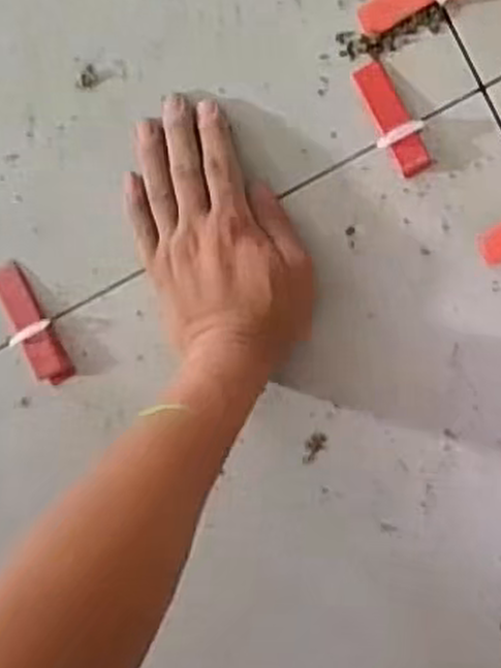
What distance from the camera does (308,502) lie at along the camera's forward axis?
54.9 cm

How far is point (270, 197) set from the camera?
0.52m

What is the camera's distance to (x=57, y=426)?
0.58 meters

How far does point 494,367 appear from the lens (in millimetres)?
514

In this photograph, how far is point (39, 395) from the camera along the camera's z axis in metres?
0.58

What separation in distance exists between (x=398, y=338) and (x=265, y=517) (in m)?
0.15

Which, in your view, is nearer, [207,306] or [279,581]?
[207,306]

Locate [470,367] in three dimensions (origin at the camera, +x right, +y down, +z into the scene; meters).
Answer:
(0.141, 0.021, 0.518)

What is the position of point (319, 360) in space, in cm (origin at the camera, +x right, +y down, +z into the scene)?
(4.6, 1.7, 53.8)

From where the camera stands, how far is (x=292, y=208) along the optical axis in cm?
52.8

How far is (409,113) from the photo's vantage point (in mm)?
503

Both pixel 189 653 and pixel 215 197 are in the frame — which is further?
pixel 189 653

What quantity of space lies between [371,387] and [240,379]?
10.4 cm

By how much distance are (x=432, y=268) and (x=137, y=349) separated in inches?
8.03

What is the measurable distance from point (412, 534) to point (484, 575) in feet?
0.18

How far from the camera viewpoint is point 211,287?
1.660ft

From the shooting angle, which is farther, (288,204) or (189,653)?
(189,653)

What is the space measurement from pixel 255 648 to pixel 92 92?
0.39 metres

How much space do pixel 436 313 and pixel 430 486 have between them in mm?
114

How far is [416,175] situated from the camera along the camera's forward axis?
20.01 inches

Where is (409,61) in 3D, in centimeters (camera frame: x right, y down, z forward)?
(9.9, -16.9, 50.2)
